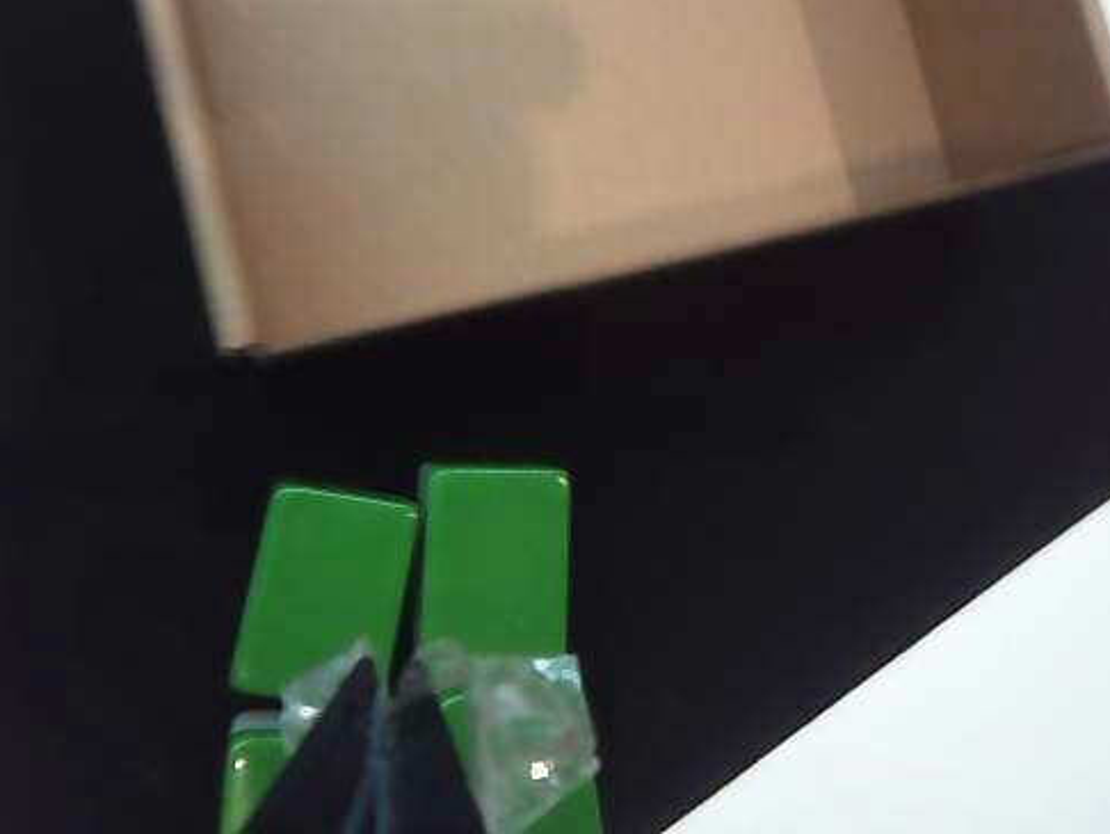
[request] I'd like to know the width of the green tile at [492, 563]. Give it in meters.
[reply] 0.033 m or so.
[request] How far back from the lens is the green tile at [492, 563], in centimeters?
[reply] Estimated at 22.9 cm.
